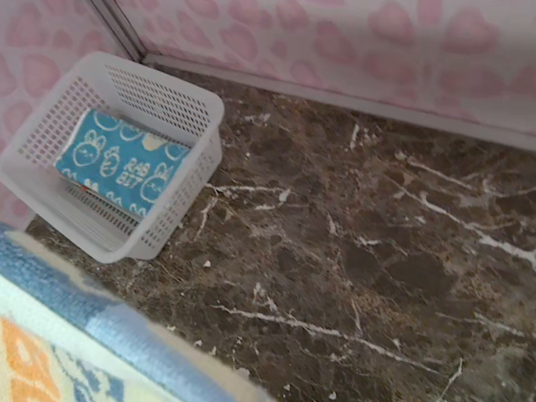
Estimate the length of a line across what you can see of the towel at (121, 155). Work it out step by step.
True span ≈ 13.1 cm
Edge pixels: (98, 196), (139, 127)
Apparent span = √((139 - 98)² + (196 - 127)²) = 80 px
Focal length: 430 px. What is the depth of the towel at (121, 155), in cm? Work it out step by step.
Distance from the camera = focal length · true span / apparent span = 430 · 13.1 / 80 = 70.4 cm
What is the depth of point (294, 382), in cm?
49.4
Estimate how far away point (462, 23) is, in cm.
47.3
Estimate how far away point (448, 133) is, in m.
0.57
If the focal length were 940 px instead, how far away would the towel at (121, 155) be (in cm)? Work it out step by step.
Distance from the camera = focal length · true span / apparent span = 940 · 13.1 / 80 = 153.9 cm
